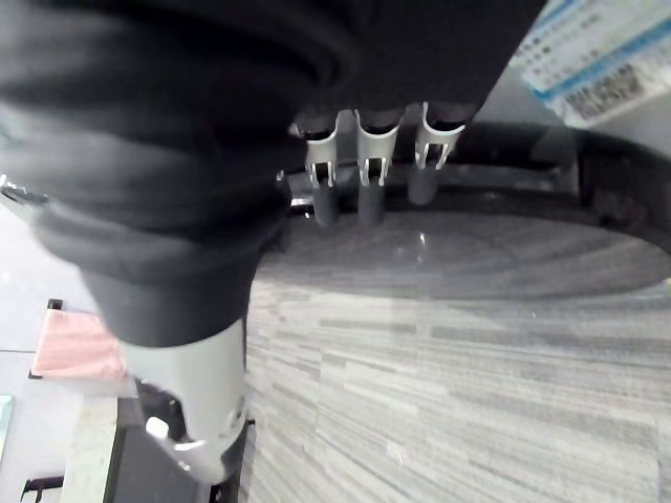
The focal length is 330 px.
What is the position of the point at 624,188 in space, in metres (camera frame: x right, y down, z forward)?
(0.132, -0.034, 0.143)

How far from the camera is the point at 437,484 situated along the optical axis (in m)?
0.737

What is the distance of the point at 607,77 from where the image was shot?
0.385 feet

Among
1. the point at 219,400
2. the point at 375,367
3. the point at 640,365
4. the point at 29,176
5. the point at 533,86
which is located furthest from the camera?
the point at 375,367

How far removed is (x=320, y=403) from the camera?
1.061 m

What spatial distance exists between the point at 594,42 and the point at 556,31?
0.013 metres

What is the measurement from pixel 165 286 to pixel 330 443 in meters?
1.095

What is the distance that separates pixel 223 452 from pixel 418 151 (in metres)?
0.121

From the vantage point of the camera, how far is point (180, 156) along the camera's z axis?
0.048 metres

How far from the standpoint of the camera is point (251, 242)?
6.2 cm

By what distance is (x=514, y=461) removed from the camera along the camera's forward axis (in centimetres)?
61.0

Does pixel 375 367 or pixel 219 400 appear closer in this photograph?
pixel 219 400

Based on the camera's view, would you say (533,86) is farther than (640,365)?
No

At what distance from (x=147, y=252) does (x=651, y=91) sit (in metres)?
0.172

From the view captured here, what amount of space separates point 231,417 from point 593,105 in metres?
0.172

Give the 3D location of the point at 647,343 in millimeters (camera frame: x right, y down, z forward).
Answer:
(474, 110, 475)

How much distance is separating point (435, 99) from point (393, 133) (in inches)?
1.60

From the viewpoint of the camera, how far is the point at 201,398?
0.080 meters

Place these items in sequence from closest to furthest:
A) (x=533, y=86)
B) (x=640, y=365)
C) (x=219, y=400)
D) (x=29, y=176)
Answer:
(x=29, y=176), (x=219, y=400), (x=533, y=86), (x=640, y=365)

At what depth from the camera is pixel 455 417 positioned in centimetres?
71.7

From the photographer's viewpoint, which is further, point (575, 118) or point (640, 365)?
point (640, 365)

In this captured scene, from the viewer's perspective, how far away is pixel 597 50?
11.0 centimetres

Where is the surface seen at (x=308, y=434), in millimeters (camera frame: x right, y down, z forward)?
(-36, 551, 1096)
